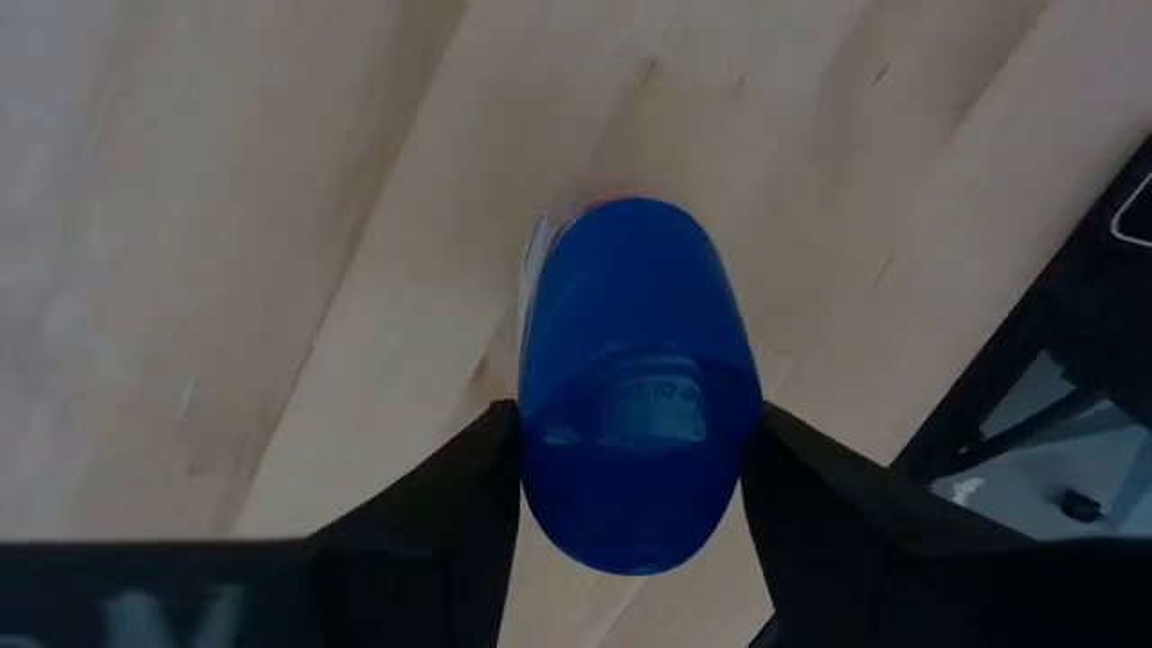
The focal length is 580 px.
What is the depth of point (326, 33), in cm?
14.7
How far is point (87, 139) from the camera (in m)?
0.150
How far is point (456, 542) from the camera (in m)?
0.062
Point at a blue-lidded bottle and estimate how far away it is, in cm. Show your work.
Location: (638, 368)
Edges: (519, 386), (758, 386)
Size in the image = 758 - 519 = 239 px
Real size ≈ 3.9 cm
Distance from the camera = focal length × real size / size in the image = 580 × 3.9 / 239 = 9.5 cm
